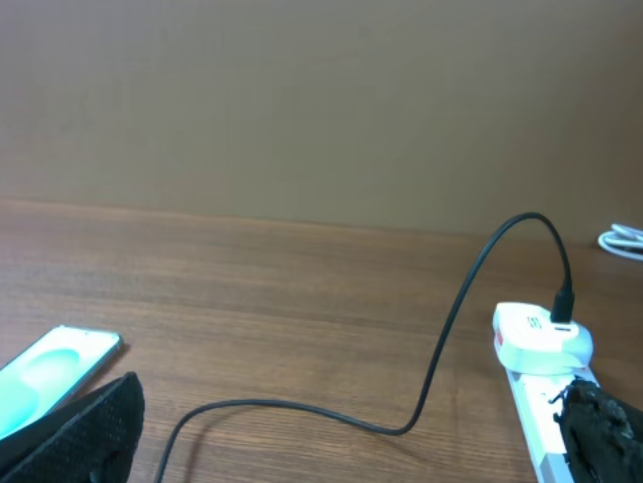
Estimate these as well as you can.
### How much farther forward along the approach axis is the phone than the fingertips, in cm?
~19 cm

### Measure the sideways offset of the phone from the jaws. (in cm)
left: 24 cm

